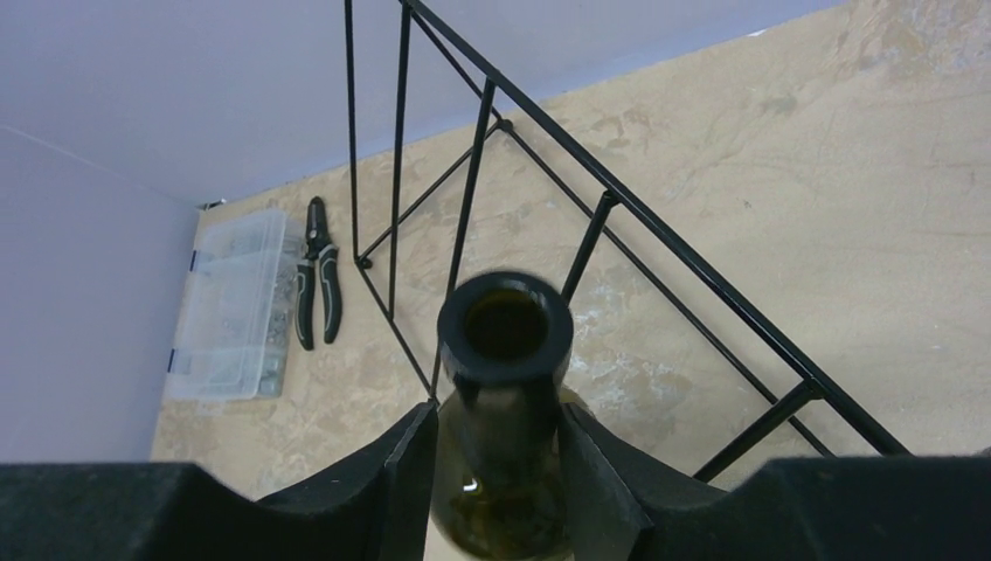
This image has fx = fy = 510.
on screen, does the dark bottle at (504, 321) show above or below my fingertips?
Above
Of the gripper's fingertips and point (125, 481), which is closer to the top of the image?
The gripper's fingertips
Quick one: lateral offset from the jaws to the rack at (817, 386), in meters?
Right 0.083 m
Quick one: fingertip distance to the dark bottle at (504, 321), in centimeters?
4.4 cm
